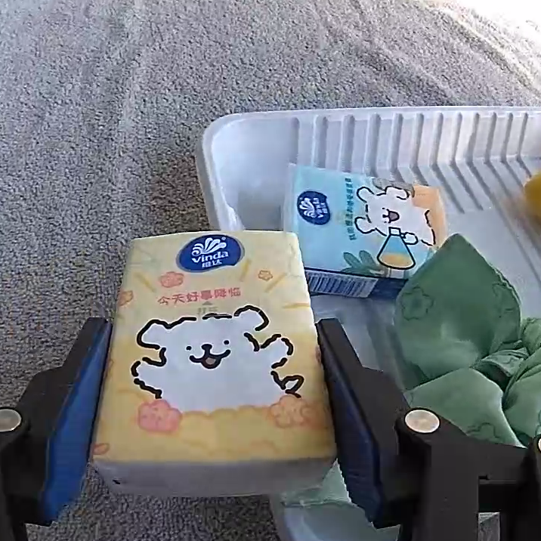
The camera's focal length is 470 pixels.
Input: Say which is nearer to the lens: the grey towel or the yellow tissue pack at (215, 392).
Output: The yellow tissue pack.
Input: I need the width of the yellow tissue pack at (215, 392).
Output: 1.9 in.
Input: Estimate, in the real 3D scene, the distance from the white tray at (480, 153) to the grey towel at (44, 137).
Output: 10.2 in.
